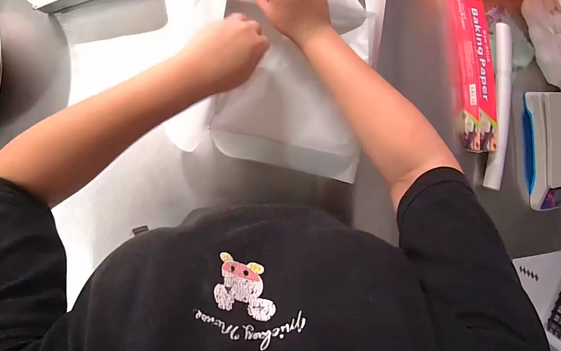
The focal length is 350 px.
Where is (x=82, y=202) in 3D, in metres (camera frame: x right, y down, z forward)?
(-0.297, 0.039, 0.460)

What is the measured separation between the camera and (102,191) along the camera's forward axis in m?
0.470

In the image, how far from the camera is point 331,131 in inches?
17.73

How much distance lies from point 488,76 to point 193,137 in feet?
1.634

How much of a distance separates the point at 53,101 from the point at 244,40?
1.167ft

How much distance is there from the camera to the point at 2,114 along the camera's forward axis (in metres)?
0.443

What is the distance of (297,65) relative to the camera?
45.8 centimetres

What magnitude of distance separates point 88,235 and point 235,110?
0.971 ft

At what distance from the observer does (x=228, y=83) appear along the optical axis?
34.2 centimetres

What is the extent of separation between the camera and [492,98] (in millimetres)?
512

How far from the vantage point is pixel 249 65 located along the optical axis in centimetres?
35.1

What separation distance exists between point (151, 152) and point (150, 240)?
29.5 centimetres

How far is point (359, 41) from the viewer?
17.44 inches

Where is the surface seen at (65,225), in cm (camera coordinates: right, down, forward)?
(-32.6, 7.6, 45.3)

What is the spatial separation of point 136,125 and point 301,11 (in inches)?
9.05

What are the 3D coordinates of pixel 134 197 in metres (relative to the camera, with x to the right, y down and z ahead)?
(-0.219, 0.032, 0.490)

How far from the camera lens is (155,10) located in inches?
20.31
